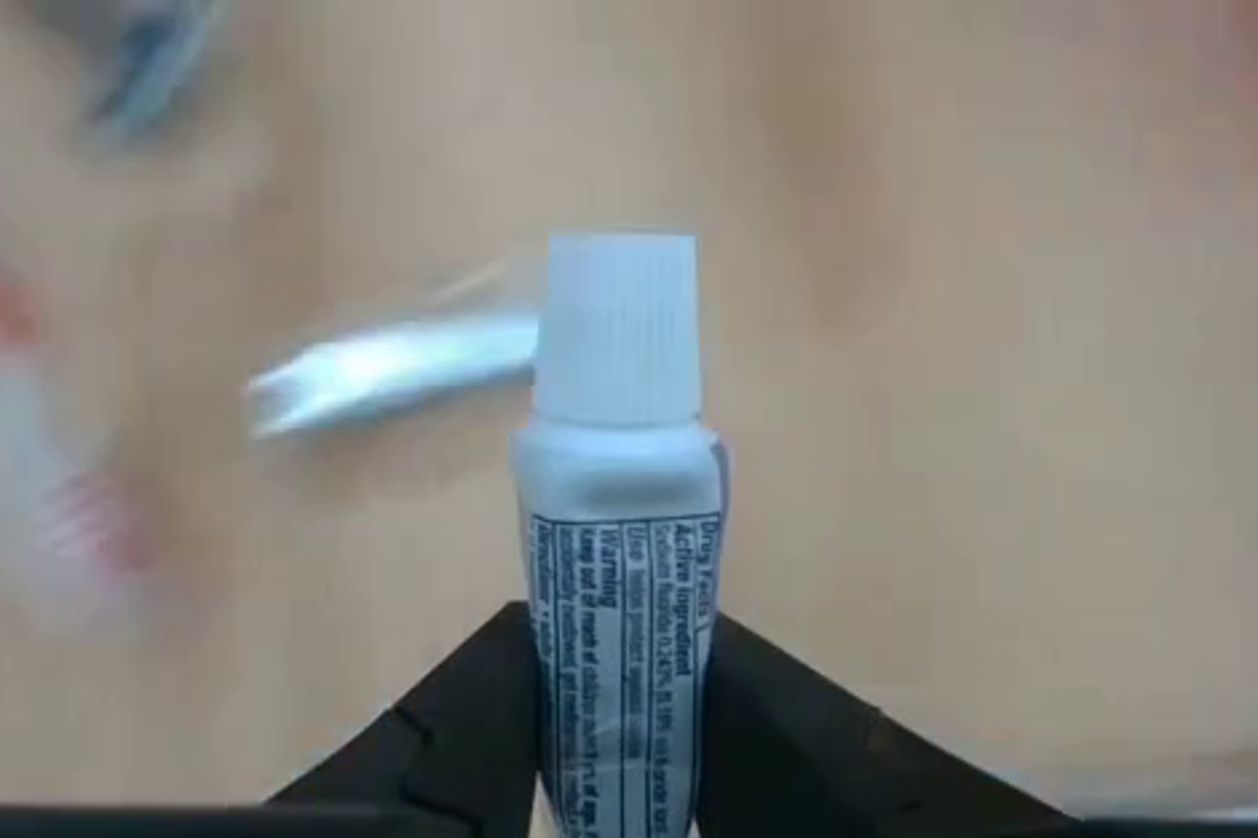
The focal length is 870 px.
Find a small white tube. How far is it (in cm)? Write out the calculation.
Position in the image: (616, 456)
Edges: (531, 599), (713, 599)
Span in the image = 713 - 531 = 182 px
Actual span ≈ 1.8 cm
Distance from the camera = focal length * actual span / span in the image = 870 * 1.8 / 182 = 8.6 cm
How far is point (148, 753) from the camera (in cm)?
20.5
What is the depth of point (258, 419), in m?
0.208
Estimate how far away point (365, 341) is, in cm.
20.6
